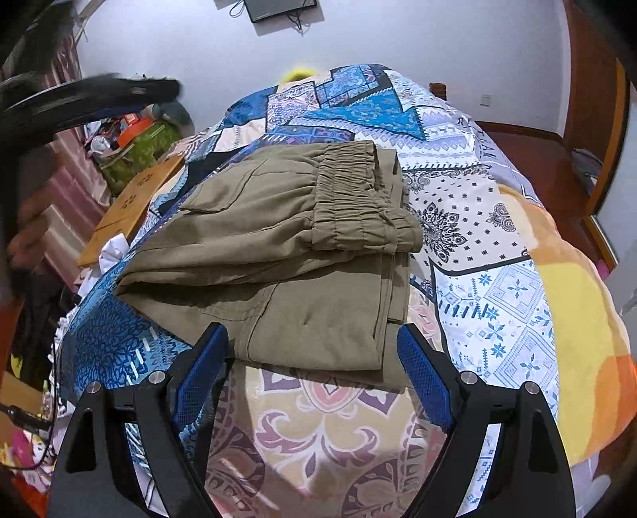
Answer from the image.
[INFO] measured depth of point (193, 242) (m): 0.16
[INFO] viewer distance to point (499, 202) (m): 0.24
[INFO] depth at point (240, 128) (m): 0.68
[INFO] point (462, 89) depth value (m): 1.11
